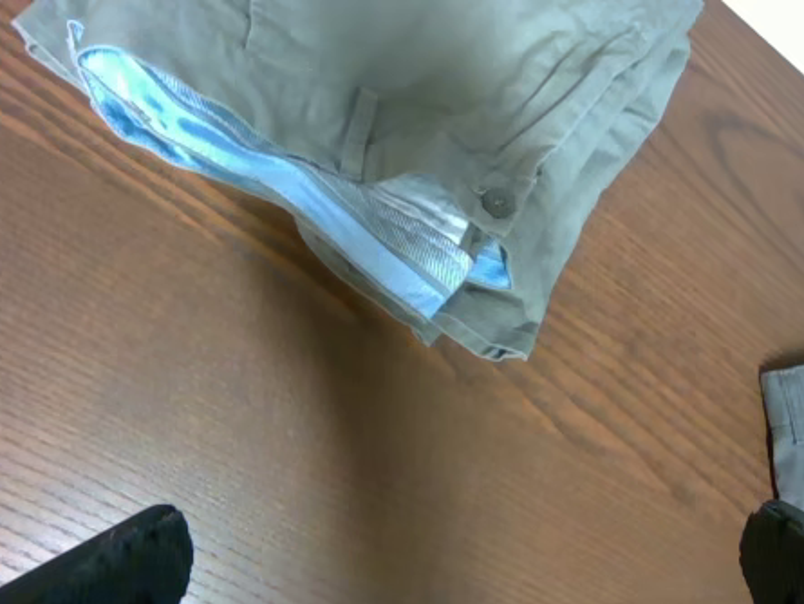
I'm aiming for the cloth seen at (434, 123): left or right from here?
Left
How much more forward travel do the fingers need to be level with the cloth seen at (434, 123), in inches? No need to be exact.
Roughly 9 in
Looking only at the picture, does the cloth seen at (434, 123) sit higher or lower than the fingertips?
Higher
